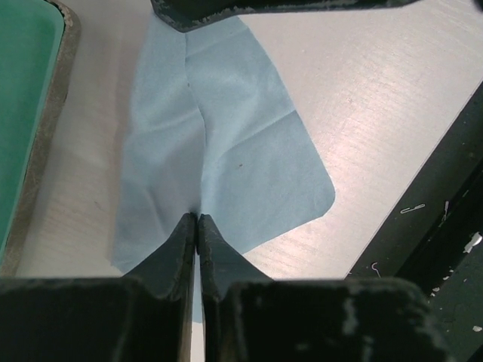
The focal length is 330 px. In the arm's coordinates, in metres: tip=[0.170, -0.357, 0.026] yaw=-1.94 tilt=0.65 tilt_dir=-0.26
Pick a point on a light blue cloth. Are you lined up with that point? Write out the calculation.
Light blue cloth: pixel (221, 160)
Where the gripper would land, going straight down: (199, 211)
Gap right in the image ≈ 0.011 m
Gap up in the image ≈ 0.027 m
Image right, in the arm's axes = (cos(yaw), sin(yaw)) = (cos(-1.94), sin(-1.94)) = (-0.361, -0.933)
Image up, in the arm's axes = (-sin(yaw), cos(yaw)) = (0.933, -0.361)
Move = gap right × image right + gap up × image up = 0.011 × (-0.361, -0.933) + 0.027 × (0.933, -0.361) = (0.021, -0.020) m
Target = tip + move = (0.170, -0.357) + (0.021, -0.020) = (0.191, -0.377) m
Length of the move = √(0.021² + (-0.020)²) = 0.029 m
Lined up (within 0.02 m)? 0.029 ≥ 0.02, so no
